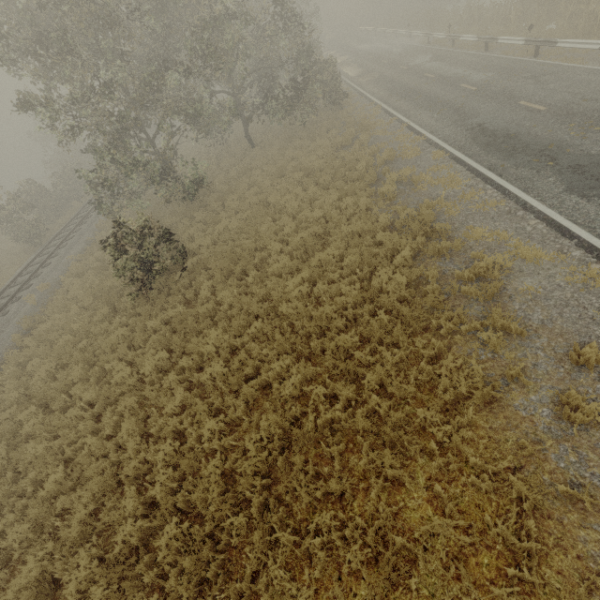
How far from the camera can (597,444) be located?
179 inches

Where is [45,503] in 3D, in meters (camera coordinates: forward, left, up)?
(7.20, 6.11, -4.89)

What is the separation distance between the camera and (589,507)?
4.04 metres

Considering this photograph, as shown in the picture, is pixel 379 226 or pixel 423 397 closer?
pixel 423 397

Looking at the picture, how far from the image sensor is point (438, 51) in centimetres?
2366

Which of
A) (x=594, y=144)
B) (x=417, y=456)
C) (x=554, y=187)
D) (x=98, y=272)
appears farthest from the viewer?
(x=98, y=272)

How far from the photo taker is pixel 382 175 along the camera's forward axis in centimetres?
1278

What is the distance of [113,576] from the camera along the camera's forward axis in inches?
205

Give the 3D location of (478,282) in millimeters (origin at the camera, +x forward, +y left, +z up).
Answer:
(7344, -4372, 425)

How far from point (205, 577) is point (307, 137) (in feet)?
70.6

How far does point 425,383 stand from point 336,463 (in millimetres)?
2429

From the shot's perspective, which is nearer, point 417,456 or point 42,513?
point 417,456

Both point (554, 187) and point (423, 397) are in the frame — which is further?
point (554, 187)

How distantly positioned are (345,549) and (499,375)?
4.11 metres

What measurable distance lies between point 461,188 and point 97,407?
528 inches

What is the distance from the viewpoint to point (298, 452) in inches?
242

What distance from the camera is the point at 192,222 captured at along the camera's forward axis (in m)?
15.3

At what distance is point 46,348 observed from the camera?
37.7 feet

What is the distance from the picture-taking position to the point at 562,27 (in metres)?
17.0

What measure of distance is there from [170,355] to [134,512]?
4336mm

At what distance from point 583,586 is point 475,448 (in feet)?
6.01

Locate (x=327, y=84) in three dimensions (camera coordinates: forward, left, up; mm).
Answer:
(20797, -1917, 14915)

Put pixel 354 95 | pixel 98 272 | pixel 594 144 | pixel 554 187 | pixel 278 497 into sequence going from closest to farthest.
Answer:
pixel 278 497 → pixel 554 187 → pixel 594 144 → pixel 98 272 → pixel 354 95
